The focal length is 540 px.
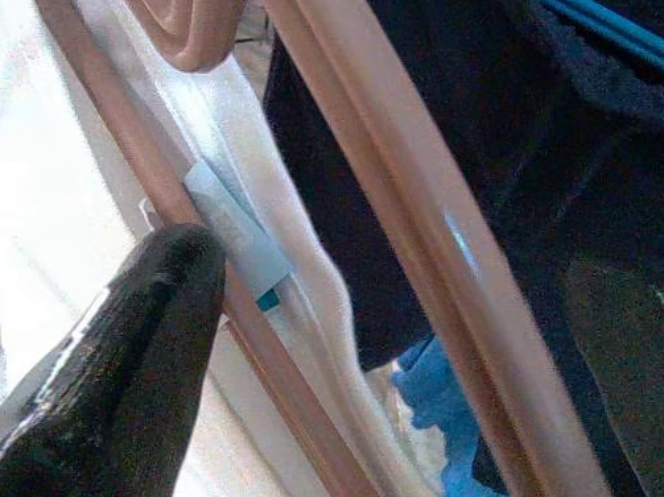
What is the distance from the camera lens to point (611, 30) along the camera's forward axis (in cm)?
18.2

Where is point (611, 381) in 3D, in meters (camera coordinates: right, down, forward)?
(0.045, 0.022, 0.084)

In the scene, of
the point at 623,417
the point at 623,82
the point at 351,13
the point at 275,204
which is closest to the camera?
the point at 351,13

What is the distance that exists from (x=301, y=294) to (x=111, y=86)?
62 millimetres

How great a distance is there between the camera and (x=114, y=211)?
0.398ft

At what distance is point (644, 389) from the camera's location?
3.02 inches

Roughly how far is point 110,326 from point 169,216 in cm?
4.9

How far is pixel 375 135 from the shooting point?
62mm

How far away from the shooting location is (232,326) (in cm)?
11.3

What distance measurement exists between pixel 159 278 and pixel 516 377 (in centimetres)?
5.0

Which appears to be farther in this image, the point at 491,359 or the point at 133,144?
the point at 133,144

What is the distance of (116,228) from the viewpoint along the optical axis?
122 mm

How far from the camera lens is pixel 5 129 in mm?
136

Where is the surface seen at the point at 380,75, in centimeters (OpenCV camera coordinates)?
(0.6, -2.0, 6.1)

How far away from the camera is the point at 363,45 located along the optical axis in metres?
0.060

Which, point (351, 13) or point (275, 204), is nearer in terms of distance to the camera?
point (351, 13)

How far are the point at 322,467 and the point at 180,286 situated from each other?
0.185 feet

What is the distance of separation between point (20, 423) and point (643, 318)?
0.266ft

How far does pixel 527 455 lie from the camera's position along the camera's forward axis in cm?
6.6

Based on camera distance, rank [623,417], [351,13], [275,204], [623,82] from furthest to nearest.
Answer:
[623,82] → [275,204] → [623,417] → [351,13]

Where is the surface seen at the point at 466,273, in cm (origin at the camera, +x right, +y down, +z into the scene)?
(1.7, 0.3, 6.5)

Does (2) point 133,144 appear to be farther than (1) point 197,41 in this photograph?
Yes
